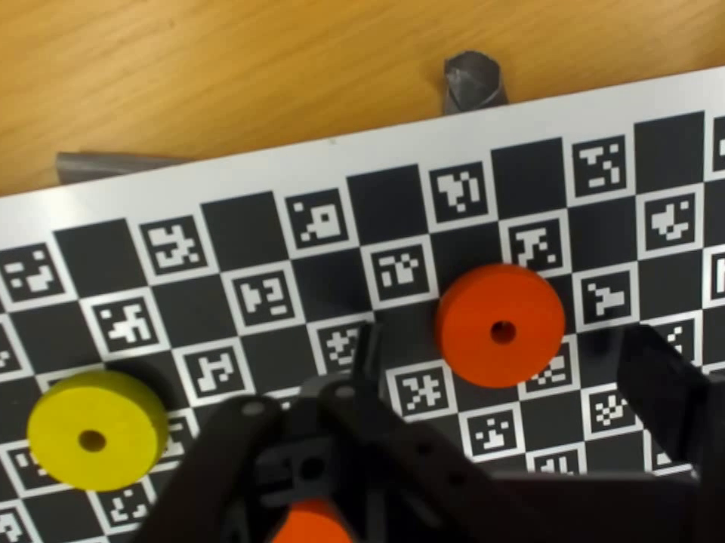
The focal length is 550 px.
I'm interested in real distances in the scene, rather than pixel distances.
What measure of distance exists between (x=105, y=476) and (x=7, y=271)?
0.064 meters

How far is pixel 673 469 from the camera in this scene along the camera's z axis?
0.182 meters

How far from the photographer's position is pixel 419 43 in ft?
0.528

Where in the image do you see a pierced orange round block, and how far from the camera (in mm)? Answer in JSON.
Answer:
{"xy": [476, 317], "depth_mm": 153}

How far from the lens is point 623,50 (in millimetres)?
160

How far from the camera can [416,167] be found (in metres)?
0.150

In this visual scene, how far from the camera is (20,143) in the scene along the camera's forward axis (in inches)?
6.67

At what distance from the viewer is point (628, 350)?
0.151m

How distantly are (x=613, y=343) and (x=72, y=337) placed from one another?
16.1 centimetres

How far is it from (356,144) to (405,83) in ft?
0.100

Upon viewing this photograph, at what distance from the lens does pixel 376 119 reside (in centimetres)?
16.6

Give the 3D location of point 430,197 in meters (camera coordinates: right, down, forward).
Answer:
(0.019, -0.021, 0.152)

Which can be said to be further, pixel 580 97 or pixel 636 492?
pixel 580 97

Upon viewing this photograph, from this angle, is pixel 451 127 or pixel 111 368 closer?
pixel 451 127

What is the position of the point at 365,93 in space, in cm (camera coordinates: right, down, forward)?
(0.1, -5.3, 16.4)

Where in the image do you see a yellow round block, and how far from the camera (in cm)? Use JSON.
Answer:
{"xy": [103, 407], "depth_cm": 16.0}

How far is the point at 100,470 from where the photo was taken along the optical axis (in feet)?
0.546

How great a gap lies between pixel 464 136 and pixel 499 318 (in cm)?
5.1

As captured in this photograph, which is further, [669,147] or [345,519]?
[669,147]
